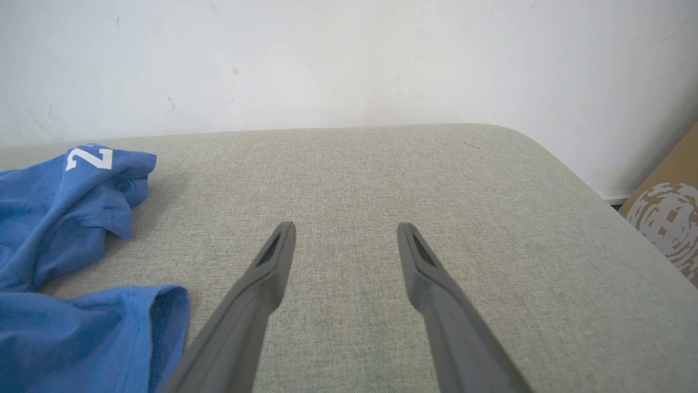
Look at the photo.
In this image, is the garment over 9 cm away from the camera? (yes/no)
yes

